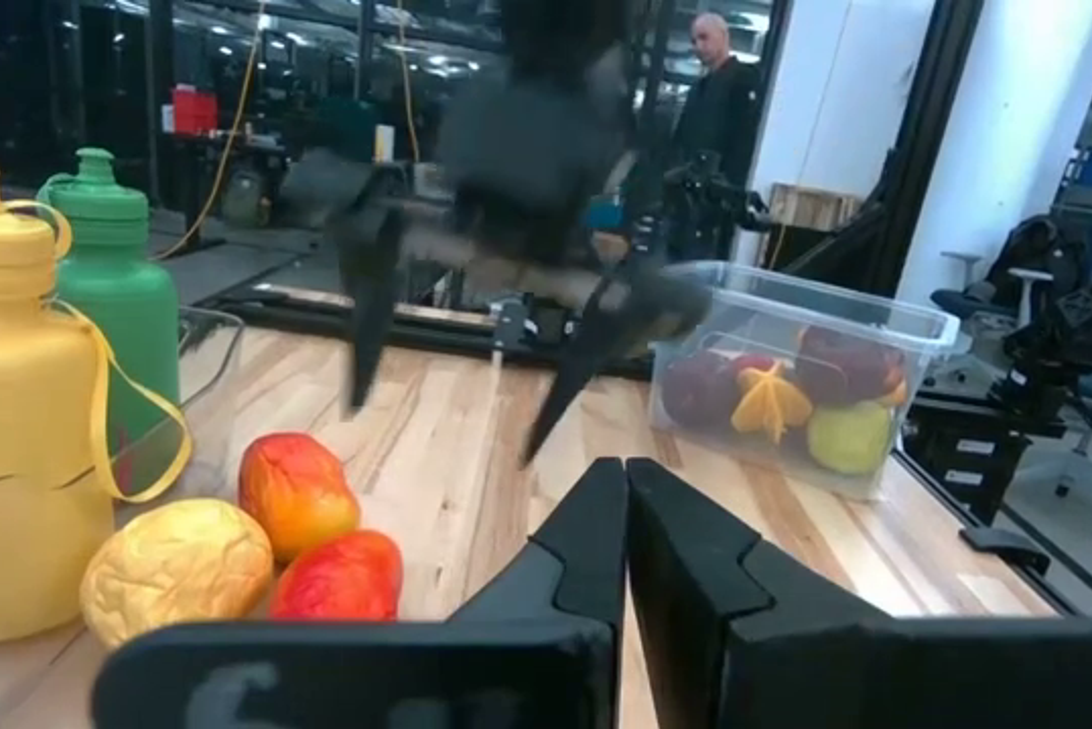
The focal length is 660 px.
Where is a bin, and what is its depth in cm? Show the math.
Location: (790, 382)
Edge pixels: (656, 349), (907, 406)
Size in pixels = √((907 − 656)² + (406 − 349)²) = 257 px
Actual size ≈ 21.7 cm
Depth = focal length × actual size / size in pixels = 660 × 21.7 / 257 = 55.7 cm
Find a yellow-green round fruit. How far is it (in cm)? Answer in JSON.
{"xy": [847, 433], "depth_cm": 55.1}
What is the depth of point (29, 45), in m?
4.05
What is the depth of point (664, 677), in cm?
8.2
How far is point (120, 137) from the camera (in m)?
4.27
